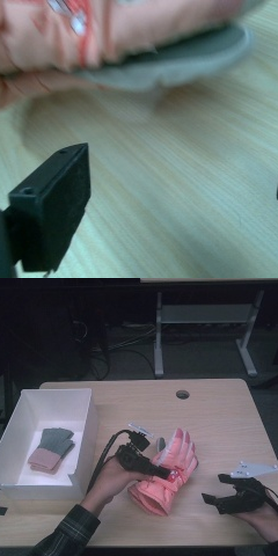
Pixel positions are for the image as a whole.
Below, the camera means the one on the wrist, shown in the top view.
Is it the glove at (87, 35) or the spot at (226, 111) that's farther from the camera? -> The spot at (226, 111)
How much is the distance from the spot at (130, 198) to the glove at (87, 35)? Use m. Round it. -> 0.10 m
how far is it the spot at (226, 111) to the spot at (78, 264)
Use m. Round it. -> 0.14 m
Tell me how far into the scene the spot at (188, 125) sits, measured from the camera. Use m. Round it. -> 0.18 m
